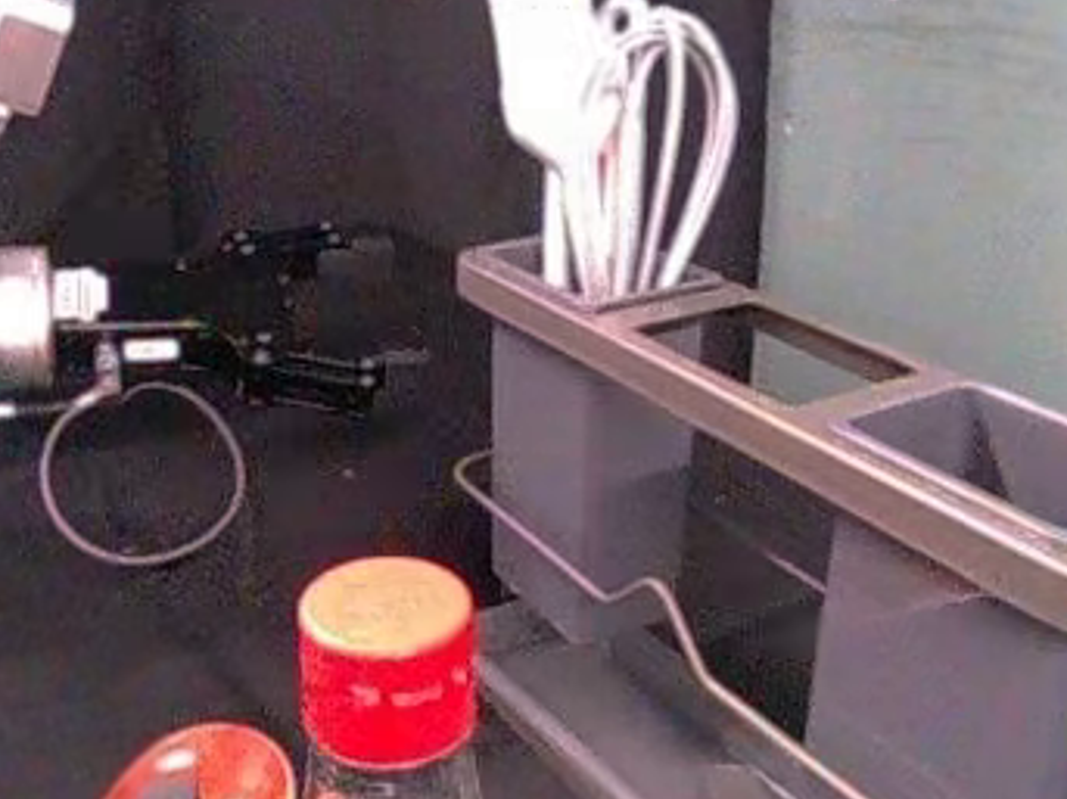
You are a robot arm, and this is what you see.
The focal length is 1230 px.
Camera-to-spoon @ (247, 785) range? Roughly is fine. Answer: Close to 0.38 metres.
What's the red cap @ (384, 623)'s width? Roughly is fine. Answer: It measures about 0.03 metres.
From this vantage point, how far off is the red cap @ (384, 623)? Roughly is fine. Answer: Looks like 0.20 metres.
